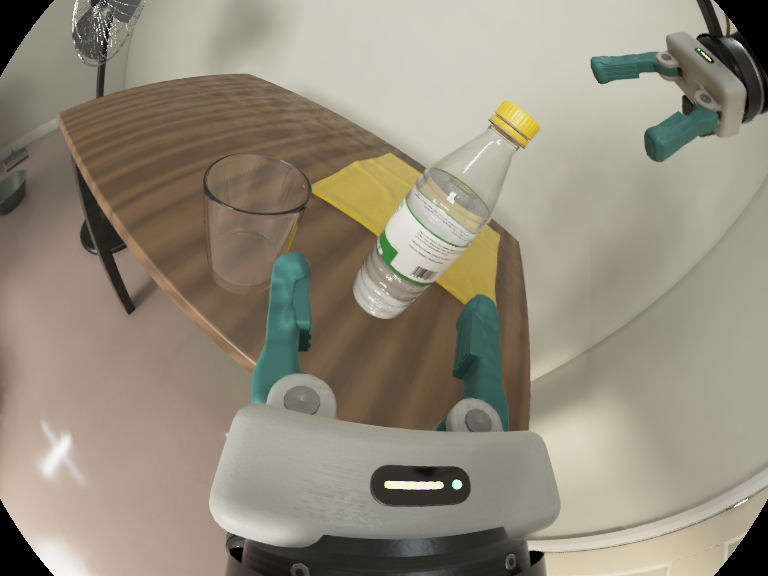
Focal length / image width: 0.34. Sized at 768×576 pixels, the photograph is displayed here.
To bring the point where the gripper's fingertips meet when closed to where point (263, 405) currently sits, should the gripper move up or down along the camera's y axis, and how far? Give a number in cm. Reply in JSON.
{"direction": "down", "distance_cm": 2.1}

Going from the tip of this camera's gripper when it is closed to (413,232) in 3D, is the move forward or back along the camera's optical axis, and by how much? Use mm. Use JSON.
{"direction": "forward", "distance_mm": 63}

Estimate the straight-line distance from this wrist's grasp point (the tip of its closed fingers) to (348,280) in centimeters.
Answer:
15.3

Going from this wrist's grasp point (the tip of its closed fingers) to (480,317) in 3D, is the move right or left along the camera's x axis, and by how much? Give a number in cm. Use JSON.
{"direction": "right", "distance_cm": 4.0}

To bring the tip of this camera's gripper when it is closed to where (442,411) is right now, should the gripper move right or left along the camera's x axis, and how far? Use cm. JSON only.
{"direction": "right", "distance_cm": 5.3}

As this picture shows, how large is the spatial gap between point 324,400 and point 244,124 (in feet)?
1.675

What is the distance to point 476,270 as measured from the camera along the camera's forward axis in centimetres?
41.2

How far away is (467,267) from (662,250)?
3.644 ft

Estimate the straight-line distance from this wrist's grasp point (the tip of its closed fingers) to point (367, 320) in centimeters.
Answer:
13.3

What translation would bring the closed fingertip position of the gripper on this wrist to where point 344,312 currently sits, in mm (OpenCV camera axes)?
(-39, 21, 121)

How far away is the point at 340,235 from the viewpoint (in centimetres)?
30.7

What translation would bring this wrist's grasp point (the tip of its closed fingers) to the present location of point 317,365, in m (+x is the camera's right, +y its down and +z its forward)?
(-0.055, 0.060, 0.077)

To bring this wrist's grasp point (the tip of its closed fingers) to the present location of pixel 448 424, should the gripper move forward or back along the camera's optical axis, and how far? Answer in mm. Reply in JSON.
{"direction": "back", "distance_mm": 56}

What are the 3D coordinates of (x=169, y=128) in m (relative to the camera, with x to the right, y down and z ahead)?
(-0.350, -0.260, 0.273)

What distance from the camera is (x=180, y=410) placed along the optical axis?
0.611m

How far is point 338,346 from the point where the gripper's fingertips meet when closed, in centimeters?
11.5

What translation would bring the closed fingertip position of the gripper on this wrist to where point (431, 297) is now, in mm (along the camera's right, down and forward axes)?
(56, 10, 196)

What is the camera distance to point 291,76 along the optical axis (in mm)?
858

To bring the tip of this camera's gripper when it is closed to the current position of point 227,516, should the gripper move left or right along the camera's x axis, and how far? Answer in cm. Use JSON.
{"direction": "left", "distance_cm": 2.7}

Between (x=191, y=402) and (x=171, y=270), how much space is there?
0.759 meters
